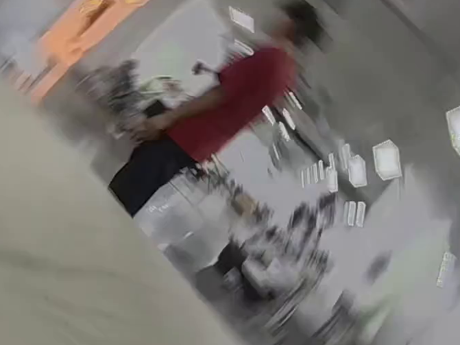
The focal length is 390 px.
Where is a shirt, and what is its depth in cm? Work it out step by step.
Position in the image: (252, 83)
Edges: (178, 145), (287, 52)
Size in pixels = sqrt((287 - 178)^2 + (145 - 52)^2) = 143 px
Real size: about 65.5 cm
Distance from the camera = focal length * real size / size in pixels = 390 * 65.5 / 143 = 178.6 cm
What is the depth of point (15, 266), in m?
0.51
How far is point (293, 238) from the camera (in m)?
4.43
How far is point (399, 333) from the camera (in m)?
3.87
